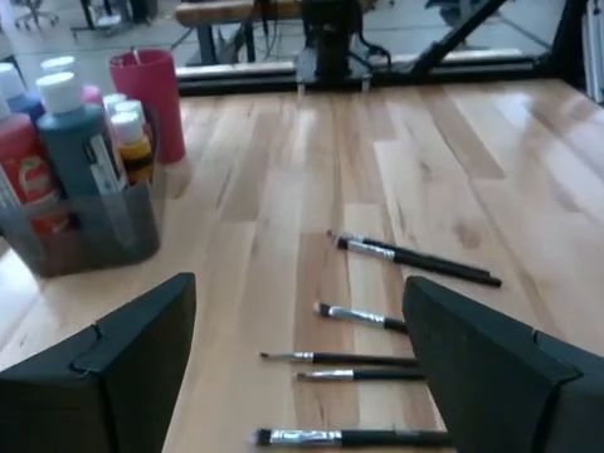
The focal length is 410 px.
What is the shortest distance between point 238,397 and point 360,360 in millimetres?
86

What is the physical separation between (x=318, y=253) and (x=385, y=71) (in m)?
0.454

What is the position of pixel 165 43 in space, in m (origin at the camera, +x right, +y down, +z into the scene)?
(-1.541, -2.064, 4.465)

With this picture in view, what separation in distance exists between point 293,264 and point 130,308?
285 millimetres

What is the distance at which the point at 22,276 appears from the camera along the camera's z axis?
1.178 ft

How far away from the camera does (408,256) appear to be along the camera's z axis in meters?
0.360

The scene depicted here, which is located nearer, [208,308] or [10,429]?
[10,429]

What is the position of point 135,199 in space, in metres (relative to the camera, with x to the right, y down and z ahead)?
(-0.140, -0.023, 0.329)

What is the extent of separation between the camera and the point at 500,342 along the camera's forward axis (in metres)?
0.073

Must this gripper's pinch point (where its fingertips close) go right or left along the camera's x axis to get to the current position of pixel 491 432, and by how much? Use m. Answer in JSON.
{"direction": "right", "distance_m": 0.034}

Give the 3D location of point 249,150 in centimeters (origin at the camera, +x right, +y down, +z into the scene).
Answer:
(-7.1, -10.2, 54.6)

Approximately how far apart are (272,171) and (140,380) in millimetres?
441

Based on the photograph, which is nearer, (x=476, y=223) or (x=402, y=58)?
(x=476, y=223)

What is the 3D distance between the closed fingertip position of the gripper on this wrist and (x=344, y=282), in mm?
238

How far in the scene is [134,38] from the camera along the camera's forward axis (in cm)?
486.1

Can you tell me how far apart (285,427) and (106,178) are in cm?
23.1

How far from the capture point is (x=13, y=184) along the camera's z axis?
0.975 ft

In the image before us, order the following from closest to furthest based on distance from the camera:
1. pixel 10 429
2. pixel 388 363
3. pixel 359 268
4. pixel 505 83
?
1. pixel 10 429
2. pixel 388 363
3. pixel 359 268
4. pixel 505 83

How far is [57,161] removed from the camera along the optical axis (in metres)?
0.301

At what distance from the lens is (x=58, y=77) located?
0.941 ft

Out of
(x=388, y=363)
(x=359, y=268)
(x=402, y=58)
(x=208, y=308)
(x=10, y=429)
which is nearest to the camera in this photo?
(x=10, y=429)

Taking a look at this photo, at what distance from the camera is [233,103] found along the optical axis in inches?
27.17

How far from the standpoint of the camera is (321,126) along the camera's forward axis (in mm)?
599

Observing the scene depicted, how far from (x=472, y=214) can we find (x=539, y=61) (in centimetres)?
45.0

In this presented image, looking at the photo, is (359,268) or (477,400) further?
(359,268)

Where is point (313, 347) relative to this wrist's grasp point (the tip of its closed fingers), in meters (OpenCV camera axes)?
(0.008, 0.067, 0.182)

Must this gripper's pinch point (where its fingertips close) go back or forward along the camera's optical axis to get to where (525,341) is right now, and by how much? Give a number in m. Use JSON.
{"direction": "back", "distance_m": 0.037}
